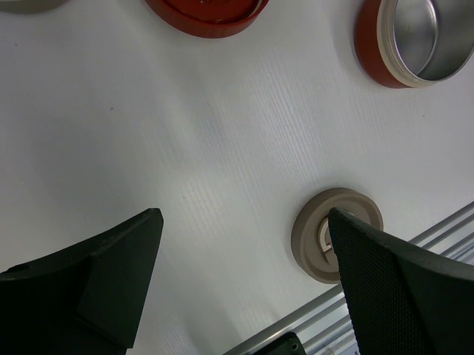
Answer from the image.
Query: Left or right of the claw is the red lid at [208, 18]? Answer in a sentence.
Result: Compared with the jaws, the red lid at [208, 18] is off to the left.
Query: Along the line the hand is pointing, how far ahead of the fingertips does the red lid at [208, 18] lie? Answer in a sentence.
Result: Projected onto the approach axis, the distance from the fingertips to the red lid at [208, 18] comes to 16.4 centimeters.
